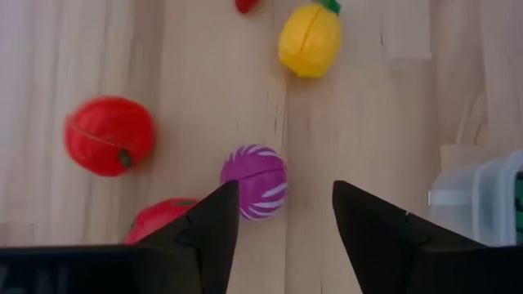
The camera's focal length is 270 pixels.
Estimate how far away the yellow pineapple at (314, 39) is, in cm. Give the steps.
Actual size ~ 4.7 cm
Edge pixels: (279, 39), (341, 39)
Size in the image = 341 - 279 = 62 px
Depth = focal length * actual size / size in the image = 270 * 4.7 / 62 = 20.5 cm
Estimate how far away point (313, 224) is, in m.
0.224
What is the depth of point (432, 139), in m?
0.237
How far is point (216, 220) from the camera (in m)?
0.072
